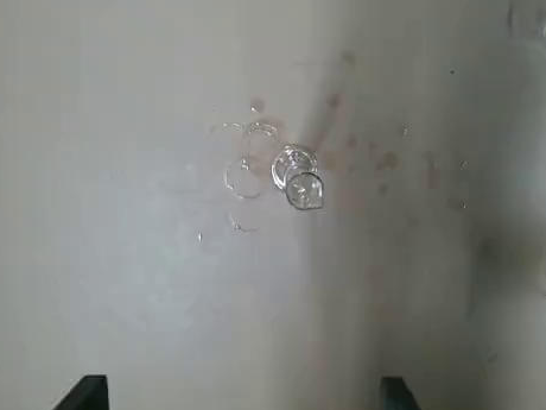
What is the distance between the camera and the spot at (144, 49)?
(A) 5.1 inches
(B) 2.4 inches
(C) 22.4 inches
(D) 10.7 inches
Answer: (C)
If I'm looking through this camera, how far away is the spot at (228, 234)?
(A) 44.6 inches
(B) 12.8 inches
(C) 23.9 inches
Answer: (C)
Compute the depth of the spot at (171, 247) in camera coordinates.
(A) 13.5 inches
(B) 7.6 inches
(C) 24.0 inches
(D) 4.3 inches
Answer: (C)
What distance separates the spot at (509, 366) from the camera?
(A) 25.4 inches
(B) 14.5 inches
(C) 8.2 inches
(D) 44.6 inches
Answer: (A)
